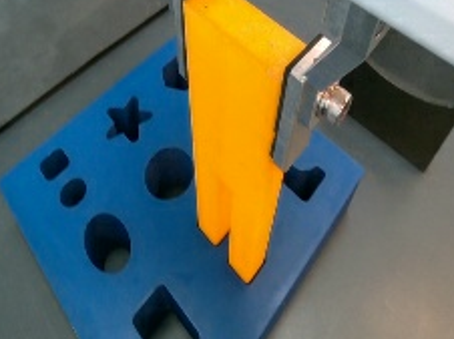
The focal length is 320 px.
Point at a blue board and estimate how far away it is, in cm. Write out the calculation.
Pixel: (117, 183)
Opposite edges: (32, 155), (280, 312)
Size in the image = sqrt((280 - 32)^2 + (312 - 155)^2) = 294 px
Actual size: about 23.5 cm
Depth = focal length * actual size / size in the image = 320 * 23.5 / 294 = 25.6 cm
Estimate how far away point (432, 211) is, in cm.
30.0
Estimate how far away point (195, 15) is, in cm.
12.6
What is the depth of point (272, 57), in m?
0.113
